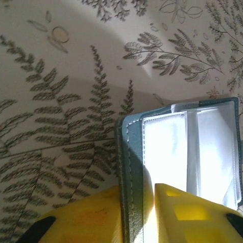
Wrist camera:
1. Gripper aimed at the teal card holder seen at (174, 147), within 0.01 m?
no
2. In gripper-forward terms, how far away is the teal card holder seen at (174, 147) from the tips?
Along the gripper's pointing direction, the teal card holder seen at (174, 147) lies ahead of the fingertips by 3.7 cm.
